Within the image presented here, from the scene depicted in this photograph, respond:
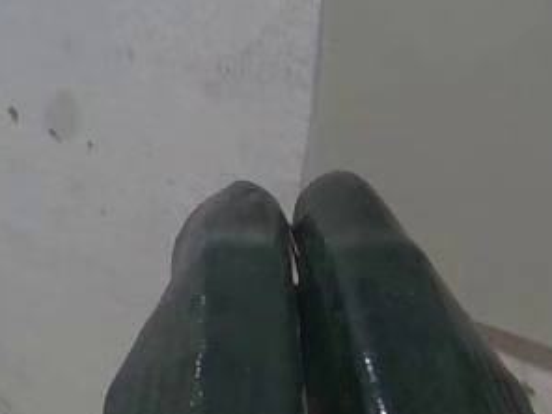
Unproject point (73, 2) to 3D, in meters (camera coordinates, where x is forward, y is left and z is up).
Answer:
(0.342, 0.094, 0.095)

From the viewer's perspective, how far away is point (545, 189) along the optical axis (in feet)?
0.756

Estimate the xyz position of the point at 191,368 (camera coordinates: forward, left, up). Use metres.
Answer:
(0.064, 0.007, -0.013)

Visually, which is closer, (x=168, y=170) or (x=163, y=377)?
(x=163, y=377)

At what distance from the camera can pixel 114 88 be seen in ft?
1.109

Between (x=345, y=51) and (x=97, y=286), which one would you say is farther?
(x=97, y=286)

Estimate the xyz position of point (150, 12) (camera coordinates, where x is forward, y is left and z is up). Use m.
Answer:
(0.315, 0.054, 0.083)

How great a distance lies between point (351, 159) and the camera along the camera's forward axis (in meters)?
0.271

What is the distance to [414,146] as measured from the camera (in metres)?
0.254

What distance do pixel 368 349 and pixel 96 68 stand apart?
301 millimetres

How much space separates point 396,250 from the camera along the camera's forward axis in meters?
0.077

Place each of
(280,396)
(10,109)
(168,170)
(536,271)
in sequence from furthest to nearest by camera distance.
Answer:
1. (10,109)
2. (168,170)
3. (536,271)
4. (280,396)

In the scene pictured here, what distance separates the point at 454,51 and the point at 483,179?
4.1cm

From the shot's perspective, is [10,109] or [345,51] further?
[10,109]

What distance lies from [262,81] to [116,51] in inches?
3.24

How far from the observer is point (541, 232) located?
0.770ft

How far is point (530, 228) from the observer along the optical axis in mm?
236

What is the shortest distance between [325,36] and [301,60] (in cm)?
1.4

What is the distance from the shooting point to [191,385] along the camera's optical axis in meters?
0.062

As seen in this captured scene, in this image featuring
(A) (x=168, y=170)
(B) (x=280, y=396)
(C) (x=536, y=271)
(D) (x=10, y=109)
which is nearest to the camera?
(B) (x=280, y=396)

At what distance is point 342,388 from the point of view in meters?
0.066

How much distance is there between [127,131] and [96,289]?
0.088 m

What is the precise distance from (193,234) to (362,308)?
0.084 feet
